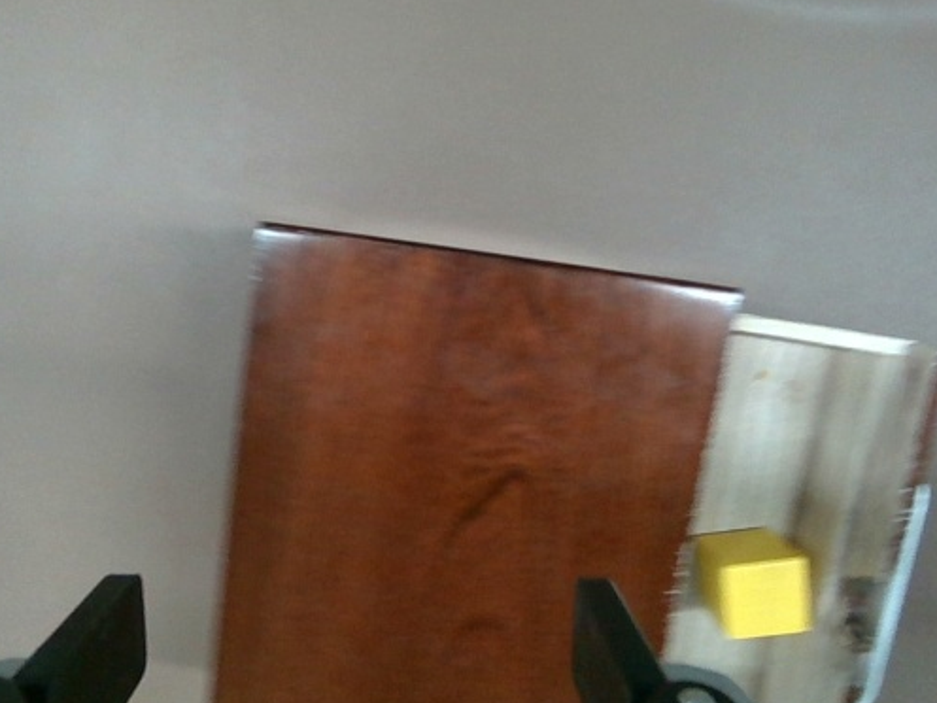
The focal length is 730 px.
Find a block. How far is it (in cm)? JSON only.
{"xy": [752, 582], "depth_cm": 45.1}
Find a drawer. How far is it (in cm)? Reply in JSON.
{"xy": [824, 428], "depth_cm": 47.7}
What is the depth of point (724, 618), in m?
0.459
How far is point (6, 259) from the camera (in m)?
0.621
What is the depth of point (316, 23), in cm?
58.2
